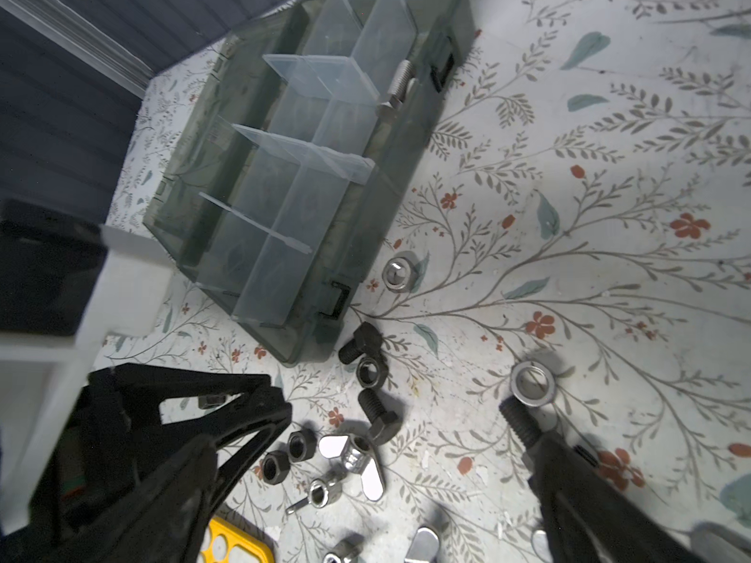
Q: The black screw @ (514, 411) stays put; if you carried the round silver nut @ (400, 275) there, would you move it right or left across the image?
A: right
Q: If the robot picked up the black screw @ (514, 411), which way would it have to carry it in the image to reach the round silver nut @ (400, 275), down or up?
A: up
